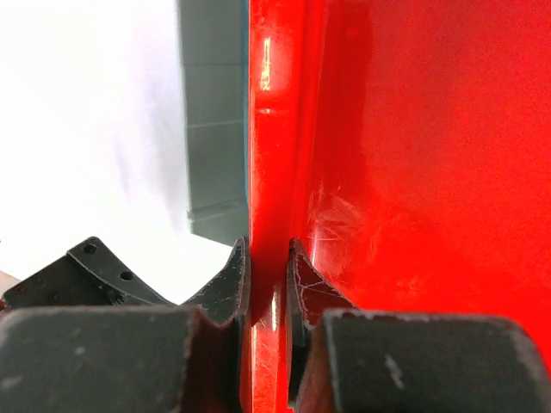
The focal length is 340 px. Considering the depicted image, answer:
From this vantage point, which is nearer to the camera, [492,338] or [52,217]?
[492,338]

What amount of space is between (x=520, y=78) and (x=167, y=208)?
55.1 centimetres

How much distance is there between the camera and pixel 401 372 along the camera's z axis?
31mm

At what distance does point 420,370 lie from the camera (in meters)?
0.031

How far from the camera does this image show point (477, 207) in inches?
5.83

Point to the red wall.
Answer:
(413, 155)

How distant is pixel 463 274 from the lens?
158mm

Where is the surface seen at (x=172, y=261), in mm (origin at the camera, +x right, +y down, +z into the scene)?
(-195, 103, 637)

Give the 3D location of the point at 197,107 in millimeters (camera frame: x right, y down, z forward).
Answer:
(-93, -120, 401)

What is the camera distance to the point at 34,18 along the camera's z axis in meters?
0.419

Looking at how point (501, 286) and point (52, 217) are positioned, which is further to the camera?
point (52, 217)

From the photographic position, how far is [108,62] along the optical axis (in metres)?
0.476

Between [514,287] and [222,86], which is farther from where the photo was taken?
[222,86]

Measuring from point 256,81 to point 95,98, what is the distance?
485 millimetres

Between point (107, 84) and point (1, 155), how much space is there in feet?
0.553

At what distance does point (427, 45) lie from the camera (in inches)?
5.37

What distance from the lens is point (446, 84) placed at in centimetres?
13.9

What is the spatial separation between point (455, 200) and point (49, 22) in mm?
520
